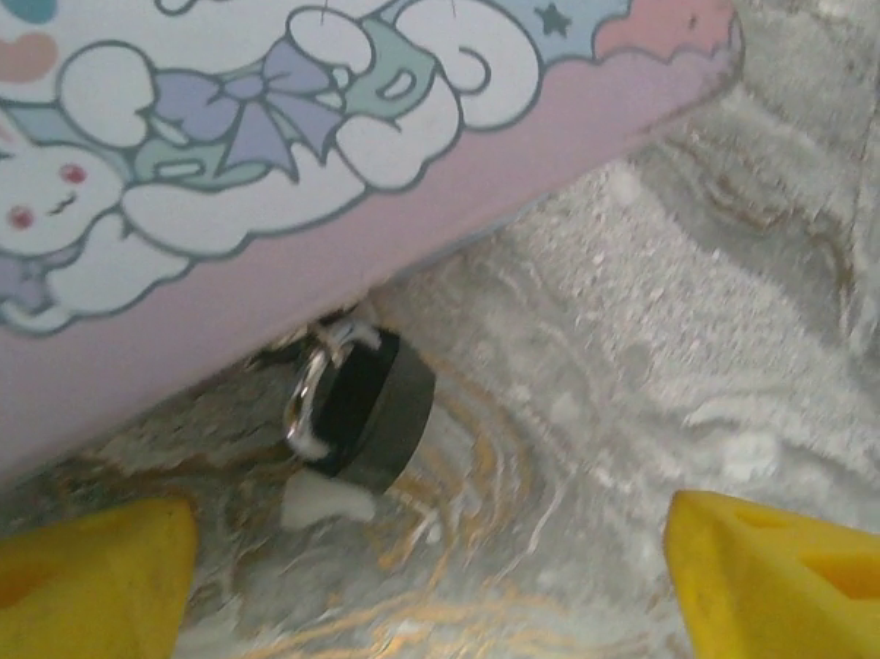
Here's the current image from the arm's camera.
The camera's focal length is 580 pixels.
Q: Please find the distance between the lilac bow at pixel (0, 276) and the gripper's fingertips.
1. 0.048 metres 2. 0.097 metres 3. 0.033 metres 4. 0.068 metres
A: 4
